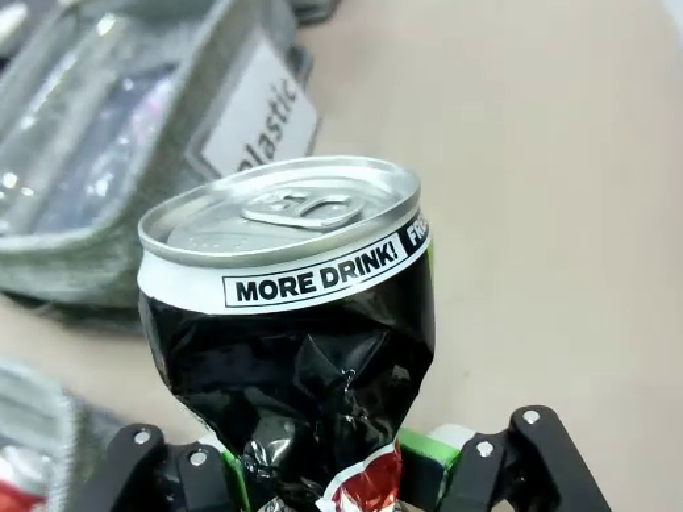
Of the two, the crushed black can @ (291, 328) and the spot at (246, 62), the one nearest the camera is the crushed black can @ (291, 328).
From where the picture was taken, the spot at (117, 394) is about 25.1 cm away.
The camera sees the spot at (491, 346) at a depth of 23.5 cm.
